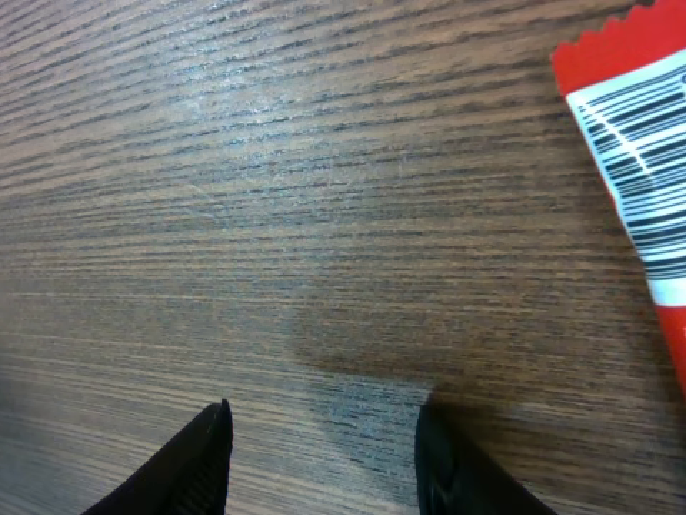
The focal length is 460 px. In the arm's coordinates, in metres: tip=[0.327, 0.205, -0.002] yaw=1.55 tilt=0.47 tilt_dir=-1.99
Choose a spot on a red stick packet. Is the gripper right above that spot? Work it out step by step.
Red stick packet: pixel (673, 79)
Where the gripper would land: (343, 401)
Gap right in the image: about 0.049 m
Gap up in the image: about 0.064 m
Image right, in the arm's axes = (cos(yaw), sin(yaw)) = (cos(1.55), sin(1.55)) = (0.021, 1.000)
Image up, in the arm's axes = (-sin(yaw), cos(yaw)) = (-1.000, 0.021)
Move = gap right * image right + gap up * image up = 0.049 * (0.021, 1.000) + 0.064 * (-1.000, 0.021) = (-0.063, 0.050) m
Goal = tip + move = (0.327, 0.205) + (-0.063, 0.050) = (0.264, 0.255) m
Length of the move = sqrt((-0.063)^2 + 0.050^2) = 0.080 m
Lined up (within 0.02 m)? 0.080 >= 0.02, so no
